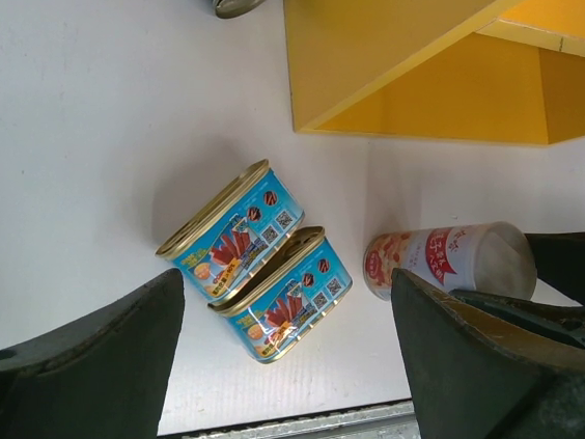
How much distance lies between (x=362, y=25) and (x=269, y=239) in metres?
0.15

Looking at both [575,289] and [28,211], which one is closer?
[28,211]

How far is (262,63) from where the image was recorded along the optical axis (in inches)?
13.59

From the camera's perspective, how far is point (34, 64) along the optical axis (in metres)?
0.27

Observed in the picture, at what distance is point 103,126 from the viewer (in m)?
0.29

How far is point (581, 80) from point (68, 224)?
0.53 m

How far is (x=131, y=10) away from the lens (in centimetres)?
30.3

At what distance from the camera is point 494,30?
19.5 cm

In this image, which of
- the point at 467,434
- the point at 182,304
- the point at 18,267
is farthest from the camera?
the point at 18,267

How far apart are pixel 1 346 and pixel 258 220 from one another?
0.18m

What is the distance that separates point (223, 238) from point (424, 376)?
175 millimetres

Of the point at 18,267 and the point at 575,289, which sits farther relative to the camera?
the point at 575,289

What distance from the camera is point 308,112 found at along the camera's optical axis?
0.33m

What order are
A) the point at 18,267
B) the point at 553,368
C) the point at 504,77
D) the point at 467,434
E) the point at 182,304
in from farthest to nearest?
the point at 504,77
the point at 18,267
the point at 182,304
the point at 467,434
the point at 553,368

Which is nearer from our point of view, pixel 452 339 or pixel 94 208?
pixel 452 339

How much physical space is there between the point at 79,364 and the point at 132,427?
35 mm

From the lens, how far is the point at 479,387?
0.08 m

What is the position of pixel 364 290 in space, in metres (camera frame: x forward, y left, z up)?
(0.369, -0.066, -0.065)

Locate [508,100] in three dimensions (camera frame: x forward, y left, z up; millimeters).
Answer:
(463, -248, 137)

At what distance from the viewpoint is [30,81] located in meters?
0.27

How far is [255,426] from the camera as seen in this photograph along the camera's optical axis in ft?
1.03

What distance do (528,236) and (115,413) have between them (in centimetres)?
30.1

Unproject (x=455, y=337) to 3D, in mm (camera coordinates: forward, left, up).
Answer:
(92, -38, -27)
